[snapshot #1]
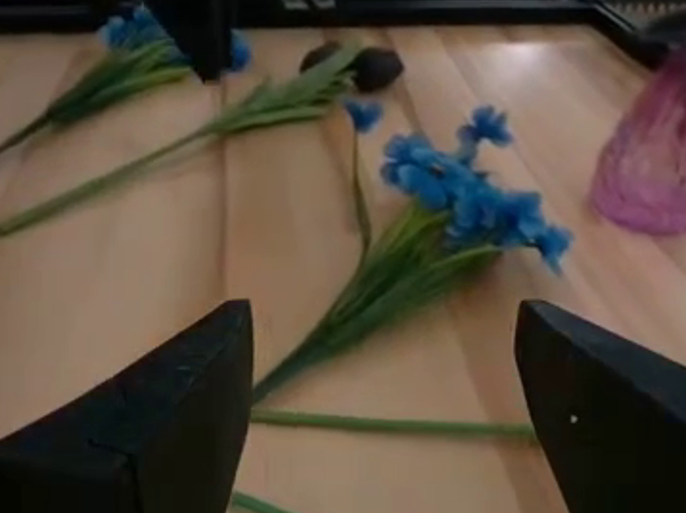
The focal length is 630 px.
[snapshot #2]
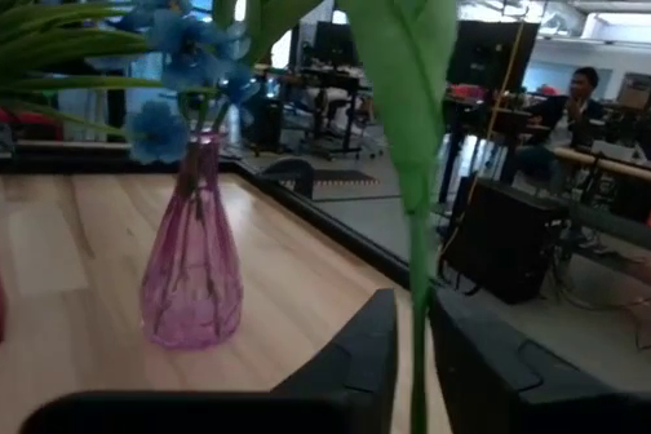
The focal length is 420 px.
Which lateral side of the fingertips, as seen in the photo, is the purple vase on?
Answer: left
